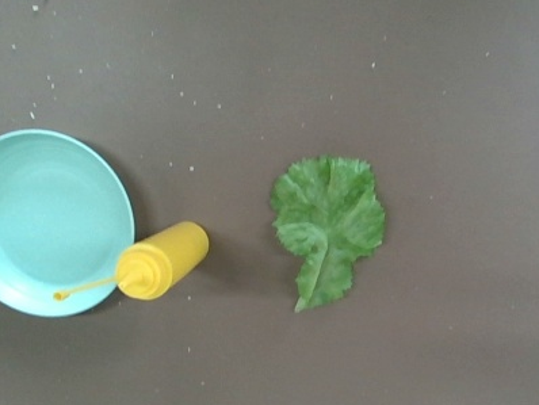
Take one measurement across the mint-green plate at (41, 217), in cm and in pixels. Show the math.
Real span ≈ 19.6 cm
Edges: (6, 304), (74, 140)
Span in pixels = √((74 − 6)² + (304 − 140)²) = 178 px
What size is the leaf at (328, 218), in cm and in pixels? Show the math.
Real span ≈ 14.4 cm
Edges: (313, 158), (347, 289)
Span in pixels = √((347 − 313)² + (289 − 158)²) = 135 px
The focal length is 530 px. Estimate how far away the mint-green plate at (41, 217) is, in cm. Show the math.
Distance = focal length × real span / span in pixels = 530 × 19.6 / 178 = 58.4 cm
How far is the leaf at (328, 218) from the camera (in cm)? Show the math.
Distance = focal length × real span / span in pixels = 530 × 14.4 / 135 = 56.5 cm
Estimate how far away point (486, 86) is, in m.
0.53
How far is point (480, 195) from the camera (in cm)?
54.7
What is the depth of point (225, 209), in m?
0.56
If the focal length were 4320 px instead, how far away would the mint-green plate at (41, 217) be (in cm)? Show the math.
Distance = focal length × real span / span in pixels = 4320 × 19.6 / 178 = 475.7 cm
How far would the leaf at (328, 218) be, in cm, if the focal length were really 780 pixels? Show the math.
Distance = focal length × real span / span in pixels = 780 × 14.4 / 135 = 83.2 cm
